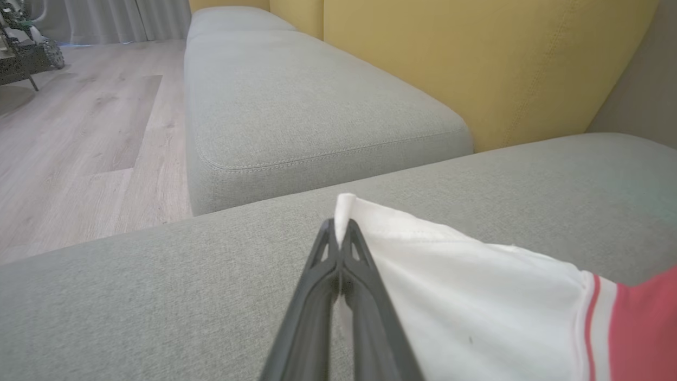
Q1. In this picture, how far from the camera is the yellow backrest at x=479, y=62? Answer in a sentence.
A1. The yellow backrest at x=479, y=62 appears at a camera distance of 55.8 centimetres.

Q2. Quick one: depth of the surface at x=78, y=128? Answer in a sentence.
A2. The z-distance from the camera to the surface at x=78, y=128 is 115.1 centimetres.

Q3. So how far away from us is the surface at x=101, y=331 in this picture? Answer in a sentence.
A3. The surface at x=101, y=331 has a depth from the camera of 15.8 centimetres.

Q4. What's the depth of the surface at x=589, y=235 in this frame? Answer in a sentence.
A4. The distance from the camera to the surface at x=589, y=235 is 23.0 centimetres.

Q5. distance the surface at x=78, y=128 and the yellow backrest at x=479, y=62
Answer in a sentence.
A5. The distance of the surface at x=78, y=128 from the yellow backrest at x=479, y=62 is about 157.1 centimetres.

